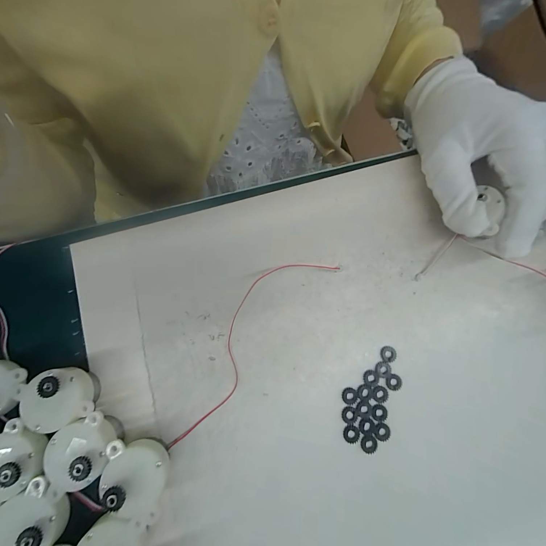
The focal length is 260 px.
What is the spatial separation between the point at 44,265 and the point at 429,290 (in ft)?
0.920

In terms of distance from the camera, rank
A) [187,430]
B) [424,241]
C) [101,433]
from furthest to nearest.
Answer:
[424,241]
[187,430]
[101,433]

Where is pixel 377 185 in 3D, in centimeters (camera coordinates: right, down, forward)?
(8.3, -7.0, 20.8)

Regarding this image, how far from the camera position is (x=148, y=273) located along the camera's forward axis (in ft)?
0.620

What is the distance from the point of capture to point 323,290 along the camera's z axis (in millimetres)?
189

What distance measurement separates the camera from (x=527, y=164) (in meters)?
0.157

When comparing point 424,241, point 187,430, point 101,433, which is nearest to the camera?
point 101,433

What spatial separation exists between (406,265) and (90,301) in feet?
0.748

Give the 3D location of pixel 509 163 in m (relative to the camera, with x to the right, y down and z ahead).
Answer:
(0.144, -0.067, 0.160)

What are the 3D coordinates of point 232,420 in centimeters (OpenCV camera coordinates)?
(-2.6, 9.6, 17.0)

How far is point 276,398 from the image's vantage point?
0.174 metres

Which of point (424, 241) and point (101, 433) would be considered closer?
point (101, 433)

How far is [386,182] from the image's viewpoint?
8.21 inches

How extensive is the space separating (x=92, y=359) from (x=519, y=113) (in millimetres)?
311

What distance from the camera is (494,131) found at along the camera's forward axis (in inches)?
6.46

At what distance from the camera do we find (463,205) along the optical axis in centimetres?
17.1

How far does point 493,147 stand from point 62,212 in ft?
1.039

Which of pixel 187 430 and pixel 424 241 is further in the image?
pixel 424 241

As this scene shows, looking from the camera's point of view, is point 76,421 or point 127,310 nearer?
point 76,421

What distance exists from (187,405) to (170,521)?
0.062 m

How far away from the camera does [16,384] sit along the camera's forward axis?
0.485ft

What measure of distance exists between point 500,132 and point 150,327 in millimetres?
256

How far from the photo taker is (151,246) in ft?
0.646
